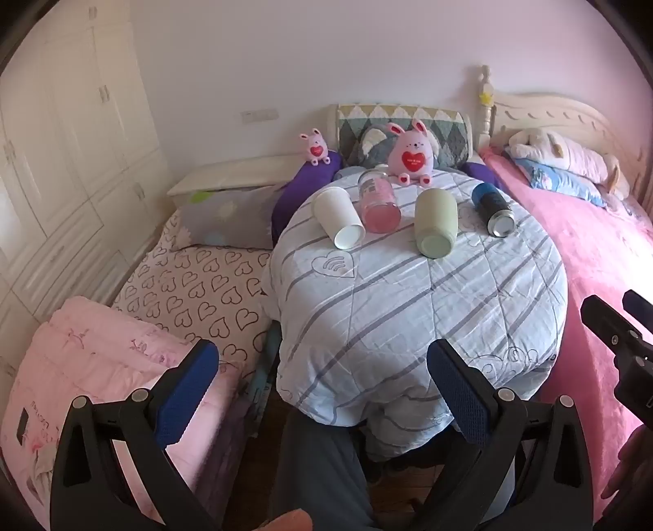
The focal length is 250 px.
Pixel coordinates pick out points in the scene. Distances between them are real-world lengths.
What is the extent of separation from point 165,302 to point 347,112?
1264 mm

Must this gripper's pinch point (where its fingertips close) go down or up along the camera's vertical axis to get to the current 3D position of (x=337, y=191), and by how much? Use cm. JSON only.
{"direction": "up", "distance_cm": 16.6}

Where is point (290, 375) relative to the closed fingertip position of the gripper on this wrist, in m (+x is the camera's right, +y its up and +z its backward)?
(-0.046, -0.129, -0.231)

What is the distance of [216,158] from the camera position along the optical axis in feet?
5.308

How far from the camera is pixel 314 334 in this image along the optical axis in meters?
0.328

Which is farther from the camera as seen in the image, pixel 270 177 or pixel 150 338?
pixel 270 177

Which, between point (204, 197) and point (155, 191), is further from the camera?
point (155, 191)

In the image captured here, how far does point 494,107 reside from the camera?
0.908 metres

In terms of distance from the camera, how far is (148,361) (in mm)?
519

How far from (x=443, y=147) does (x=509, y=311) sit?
104.8 cm

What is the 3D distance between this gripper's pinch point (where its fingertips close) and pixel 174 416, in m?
0.084

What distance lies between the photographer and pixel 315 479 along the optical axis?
309 millimetres

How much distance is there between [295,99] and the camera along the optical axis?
1231mm

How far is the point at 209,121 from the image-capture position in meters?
1.410

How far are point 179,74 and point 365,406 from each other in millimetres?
2059

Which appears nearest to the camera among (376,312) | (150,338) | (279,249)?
(376,312)

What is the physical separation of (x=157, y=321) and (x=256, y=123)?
128.5cm

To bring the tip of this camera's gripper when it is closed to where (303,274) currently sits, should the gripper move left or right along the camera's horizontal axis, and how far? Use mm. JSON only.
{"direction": "left", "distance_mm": 26}

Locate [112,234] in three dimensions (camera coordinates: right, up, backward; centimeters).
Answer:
(-144.7, 24.1, -128.9)

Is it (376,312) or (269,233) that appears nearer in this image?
(376,312)

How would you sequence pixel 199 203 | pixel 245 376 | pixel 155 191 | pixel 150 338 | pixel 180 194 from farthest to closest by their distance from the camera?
pixel 155 191
pixel 180 194
pixel 199 203
pixel 245 376
pixel 150 338

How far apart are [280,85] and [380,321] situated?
1.468 meters

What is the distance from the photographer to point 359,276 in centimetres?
35.9

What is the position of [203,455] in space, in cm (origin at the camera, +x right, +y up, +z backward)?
(-27.5, -43.3, -41.8)

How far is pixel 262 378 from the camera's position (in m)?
0.827

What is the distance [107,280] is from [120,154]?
896 millimetres

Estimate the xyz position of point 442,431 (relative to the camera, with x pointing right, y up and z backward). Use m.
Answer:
(0.228, -0.305, -0.360)
